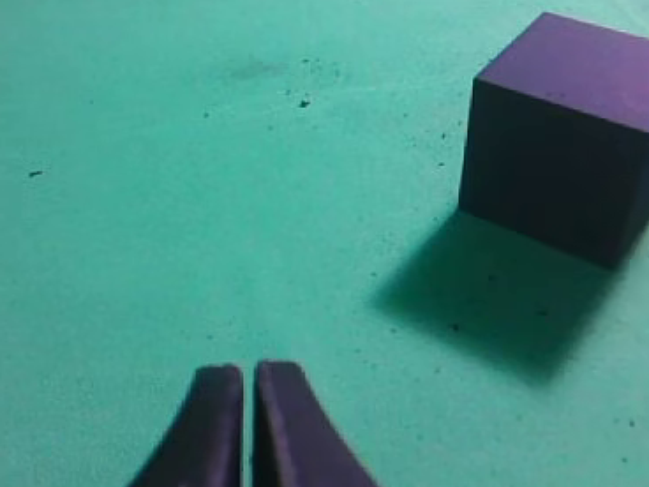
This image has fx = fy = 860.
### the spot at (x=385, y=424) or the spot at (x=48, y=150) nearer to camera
The spot at (x=385, y=424) is in front.

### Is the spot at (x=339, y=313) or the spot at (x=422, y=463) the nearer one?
Looks like the spot at (x=422, y=463).

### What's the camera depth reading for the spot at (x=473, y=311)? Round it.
Roughly 0.31m.

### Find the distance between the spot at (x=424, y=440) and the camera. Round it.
0.27m, roughly.

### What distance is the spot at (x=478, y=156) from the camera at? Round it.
0.33m.

